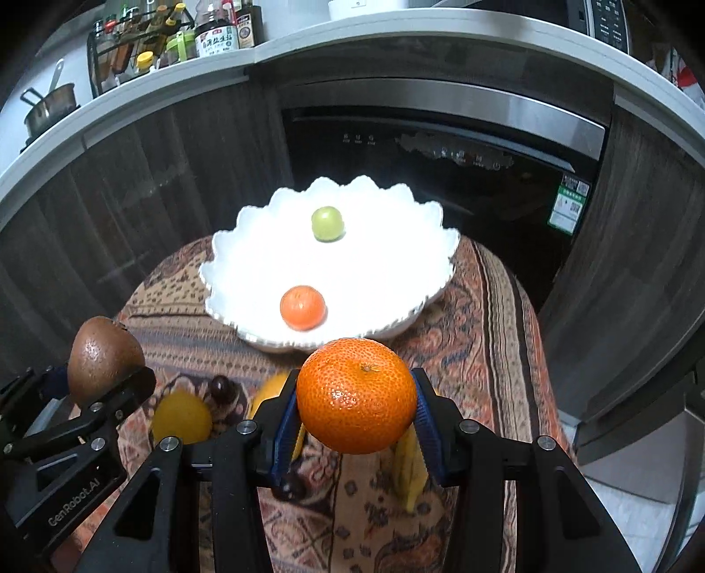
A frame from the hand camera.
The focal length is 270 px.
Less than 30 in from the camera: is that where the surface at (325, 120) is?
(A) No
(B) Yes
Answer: (B) Yes
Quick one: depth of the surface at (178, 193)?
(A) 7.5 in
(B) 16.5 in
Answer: (B) 16.5 in
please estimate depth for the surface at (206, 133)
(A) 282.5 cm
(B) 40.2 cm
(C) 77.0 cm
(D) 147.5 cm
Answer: (B) 40.2 cm
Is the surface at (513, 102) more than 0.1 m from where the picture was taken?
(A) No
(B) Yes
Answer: (B) Yes
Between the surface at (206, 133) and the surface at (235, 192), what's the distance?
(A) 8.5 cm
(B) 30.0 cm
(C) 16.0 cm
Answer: (C) 16.0 cm
